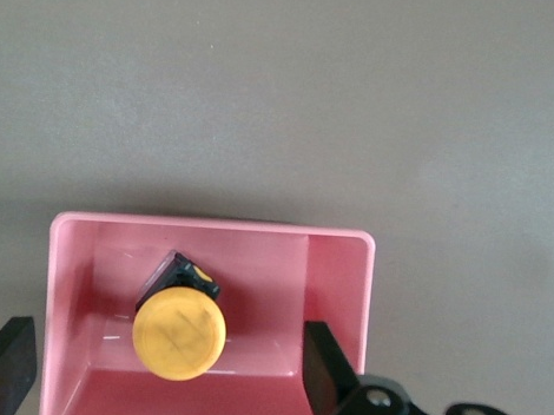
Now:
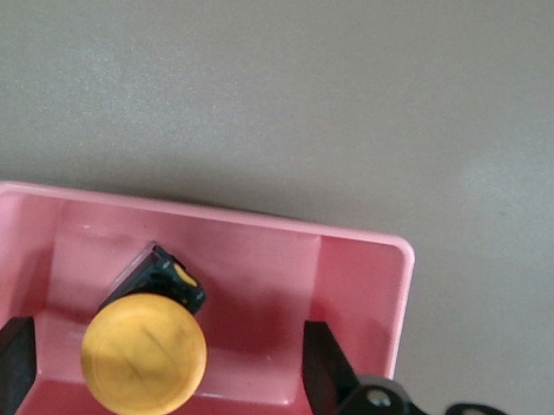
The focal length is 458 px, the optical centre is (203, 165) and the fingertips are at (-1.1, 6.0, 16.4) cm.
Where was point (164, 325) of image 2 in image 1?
[193, 309]
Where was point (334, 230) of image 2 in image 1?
[317, 229]
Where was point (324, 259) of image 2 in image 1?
[312, 253]
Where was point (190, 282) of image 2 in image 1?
[207, 279]
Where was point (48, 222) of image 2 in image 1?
[90, 240]
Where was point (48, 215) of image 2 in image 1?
[89, 234]
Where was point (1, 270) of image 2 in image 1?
[64, 279]
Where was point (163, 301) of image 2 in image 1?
[190, 291]
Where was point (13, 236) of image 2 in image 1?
[69, 253]
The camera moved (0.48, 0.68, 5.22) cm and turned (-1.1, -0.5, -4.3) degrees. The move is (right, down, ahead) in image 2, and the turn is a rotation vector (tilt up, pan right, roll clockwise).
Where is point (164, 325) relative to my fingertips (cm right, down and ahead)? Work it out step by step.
In image 1: (193, 309)
Lens distortion: small
Corrected for the turn = (193, 309) rotated by (1.1, 0.5, 4.3) degrees = (187, 298)
Disparity in y = 298 − 325 = -27 px
Pixels from centre = 298 − 165 = 133 px
Depth = (focal length × move down − pixels from centre × move ahead) ÷ disparity = (458 × 0.68 − 133 × 5.22) ÷ (-27) = (311.44 − 694.26) ÷ (-27) = -382.82 ÷ (-27) = 14.2 cm
Right of the camera = (x − centre x) × depth ÷ focal length = (164 − 203) × 14.2 ÷ 458 = -1.2 cm
Down from the camera = (y − centre y) × depth ÷ focal length = (325 − 165) × 14.2 ÷ 458 = 5.0 cm
From the fingertips = (right, down, depth) − fingertips = (-1.2, 5.0, 14.2) − (-1.1, 6.0, 16.4) = (-0.1, -1.0, -2.2) cm
Between the fingers? maybe
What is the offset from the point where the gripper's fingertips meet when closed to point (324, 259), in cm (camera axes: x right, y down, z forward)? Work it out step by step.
In image 1: (312, 253)
Lens distortion: small
Corrected for the turn = (312, 253) rotated by (1.1, 0.5, 4.3) degrees = (309, 252)
Disparity in x = 309 − 324 = -15 px
Pixels from centre = 309 − 203 = 106 px
Depth = (focal length × move right − pixels from centre × move ahead) ÷ disparity = (458 × 0.48 − 106 × 5.22) ÷ (-15) = (219.84 − 553.32) ÷ (-15) = -333.48 ÷ (-15) = 22.2 cm
Right of the camera = (x − centre x) × depth ÷ focal length = (324 − 203) × 22.2 ÷ 458 = 5.9 cm
Down from the camera = (y − centre y) × depth ÷ focal length = (259 − 165) × 22.2 ÷ 458 = 4.6 cm
From the fingertips = (right, down, depth) − fingertips = (5.9, 4.6, 22.2) − (-1.1, 6.0, 16.4) = (7.0, -1.4, 5.8) cm
Between the fingers? no
